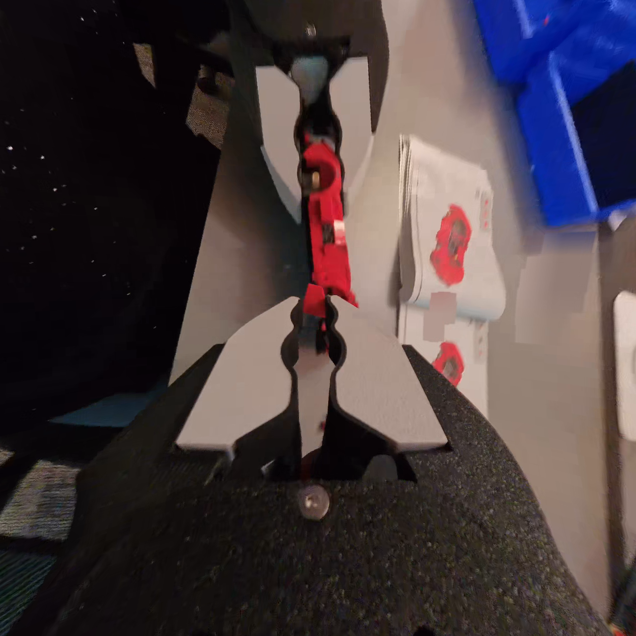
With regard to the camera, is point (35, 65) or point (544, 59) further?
point (544, 59)

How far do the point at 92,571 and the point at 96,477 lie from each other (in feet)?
0.063

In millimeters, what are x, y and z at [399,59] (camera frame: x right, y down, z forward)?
(96, -302, 312)

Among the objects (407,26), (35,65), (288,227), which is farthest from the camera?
(407,26)

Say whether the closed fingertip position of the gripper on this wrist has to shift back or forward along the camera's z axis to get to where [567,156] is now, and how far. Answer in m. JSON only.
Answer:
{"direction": "forward", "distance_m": 0.180}

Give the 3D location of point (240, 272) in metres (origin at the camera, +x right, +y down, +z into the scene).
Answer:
(-0.064, -0.038, 0.221)

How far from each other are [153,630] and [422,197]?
0.344 metres

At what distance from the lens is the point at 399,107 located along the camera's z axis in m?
0.304

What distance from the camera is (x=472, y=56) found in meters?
0.361

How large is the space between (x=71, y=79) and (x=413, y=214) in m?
0.281

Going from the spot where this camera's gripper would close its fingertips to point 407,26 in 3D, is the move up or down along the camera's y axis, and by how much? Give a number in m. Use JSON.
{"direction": "up", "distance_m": 0.342}

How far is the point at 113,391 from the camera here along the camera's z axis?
272mm

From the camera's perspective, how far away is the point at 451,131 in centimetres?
33.1

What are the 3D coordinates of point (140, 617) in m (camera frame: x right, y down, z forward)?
(-0.025, 0.042, 0.038)

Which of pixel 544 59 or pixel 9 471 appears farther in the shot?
pixel 544 59

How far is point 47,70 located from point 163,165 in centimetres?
7.7

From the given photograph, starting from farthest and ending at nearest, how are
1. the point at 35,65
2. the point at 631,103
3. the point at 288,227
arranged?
the point at 631,103 → the point at 288,227 → the point at 35,65

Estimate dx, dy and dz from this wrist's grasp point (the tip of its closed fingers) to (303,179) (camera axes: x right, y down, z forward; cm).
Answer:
(-0.8, -9.1, 4.9)

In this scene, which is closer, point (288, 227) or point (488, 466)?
point (488, 466)

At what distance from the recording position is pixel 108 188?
189 millimetres

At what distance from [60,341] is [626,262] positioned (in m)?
0.765

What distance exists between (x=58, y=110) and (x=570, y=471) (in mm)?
609

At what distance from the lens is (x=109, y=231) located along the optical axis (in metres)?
0.193

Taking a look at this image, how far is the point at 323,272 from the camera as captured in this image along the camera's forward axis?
0.178 metres

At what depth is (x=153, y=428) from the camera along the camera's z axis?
6.7cm

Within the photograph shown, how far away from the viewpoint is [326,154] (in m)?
0.185

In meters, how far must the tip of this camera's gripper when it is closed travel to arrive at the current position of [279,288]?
0.095
